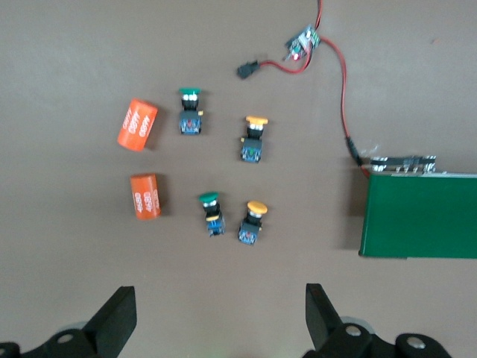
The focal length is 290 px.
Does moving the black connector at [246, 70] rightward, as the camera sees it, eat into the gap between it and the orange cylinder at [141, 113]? no
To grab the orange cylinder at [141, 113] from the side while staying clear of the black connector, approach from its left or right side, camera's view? left
